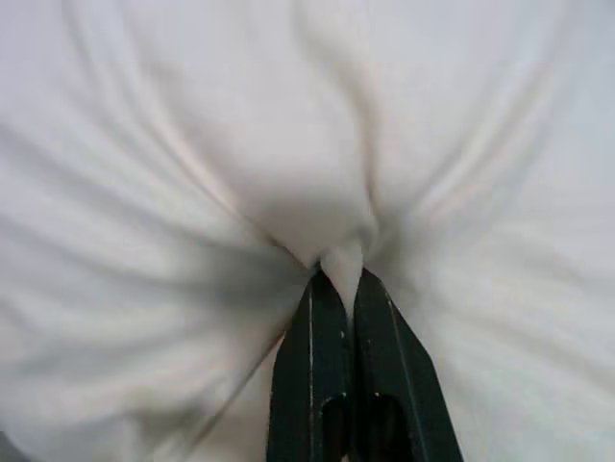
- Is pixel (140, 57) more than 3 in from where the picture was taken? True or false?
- true
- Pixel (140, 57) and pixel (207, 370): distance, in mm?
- approx. 79 mm
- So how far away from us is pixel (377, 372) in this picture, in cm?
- approx. 7 cm
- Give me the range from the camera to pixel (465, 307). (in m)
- approx. 0.10 m
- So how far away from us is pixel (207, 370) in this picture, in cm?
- approx. 10 cm
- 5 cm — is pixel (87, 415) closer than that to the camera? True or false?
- false
